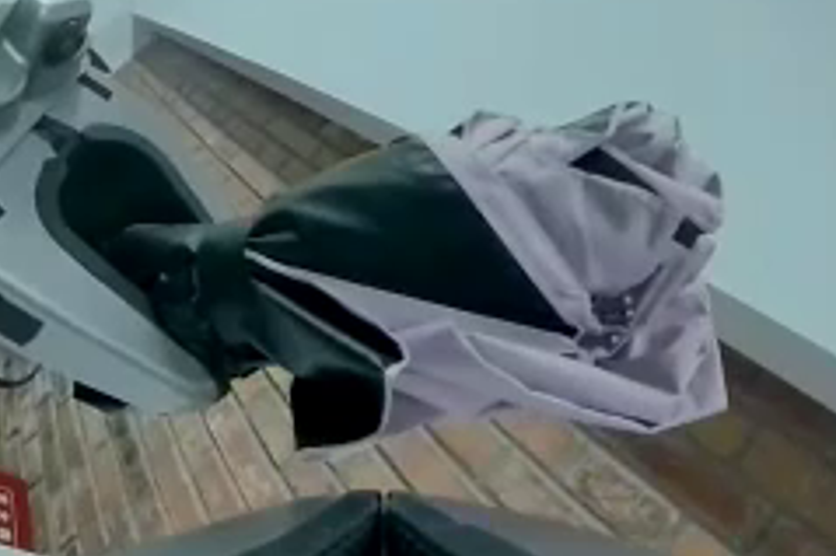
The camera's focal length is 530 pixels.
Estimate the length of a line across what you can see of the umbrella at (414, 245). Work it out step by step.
Real size ≈ 7.7 cm
Edge pixels: (410, 140), (423, 419)
Size in pixels = sqrt((423 - 410)^2 + (419 - 140)^2) = 279 px
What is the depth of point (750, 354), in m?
0.41
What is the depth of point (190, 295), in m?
0.16
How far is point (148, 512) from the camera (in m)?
0.67
